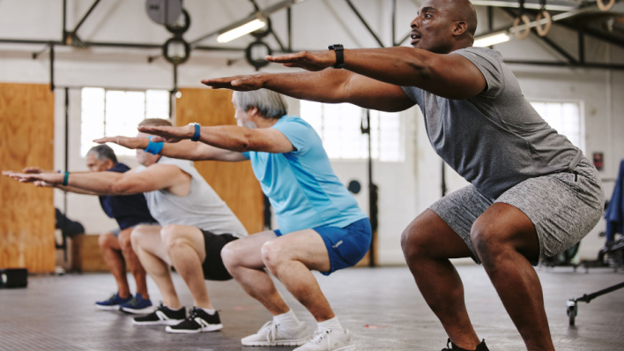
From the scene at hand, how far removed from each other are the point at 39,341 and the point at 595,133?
1222cm

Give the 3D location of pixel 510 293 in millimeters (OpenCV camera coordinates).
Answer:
(543, 322, 2032)

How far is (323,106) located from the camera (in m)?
12.2

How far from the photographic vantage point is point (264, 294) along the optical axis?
3.28 metres

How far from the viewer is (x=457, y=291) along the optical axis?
2.46 m

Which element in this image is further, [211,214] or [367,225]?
[211,214]

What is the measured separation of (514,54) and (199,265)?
35.0 ft

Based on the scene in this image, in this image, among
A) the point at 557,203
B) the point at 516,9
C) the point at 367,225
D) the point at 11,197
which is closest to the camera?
the point at 557,203

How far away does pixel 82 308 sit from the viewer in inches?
198

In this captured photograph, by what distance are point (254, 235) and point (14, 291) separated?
418 cm

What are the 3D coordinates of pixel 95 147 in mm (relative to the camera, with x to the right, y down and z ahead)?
(-1494, -192, 5113)

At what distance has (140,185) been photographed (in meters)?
3.64

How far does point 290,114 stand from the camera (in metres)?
11.6

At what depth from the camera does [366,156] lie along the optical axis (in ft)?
40.5

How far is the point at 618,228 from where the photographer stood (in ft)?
30.5

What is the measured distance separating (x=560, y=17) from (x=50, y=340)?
8.36m

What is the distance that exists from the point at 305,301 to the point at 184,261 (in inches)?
38.3

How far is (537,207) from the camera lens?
2.08m

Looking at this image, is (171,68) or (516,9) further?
(516,9)

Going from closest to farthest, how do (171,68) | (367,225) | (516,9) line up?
(367,225) < (171,68) < (516,9)

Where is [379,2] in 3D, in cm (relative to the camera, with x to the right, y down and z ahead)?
(114, -294, 1256)

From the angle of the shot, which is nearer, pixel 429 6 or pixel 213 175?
pixel 429 6

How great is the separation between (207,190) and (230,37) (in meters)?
6.67
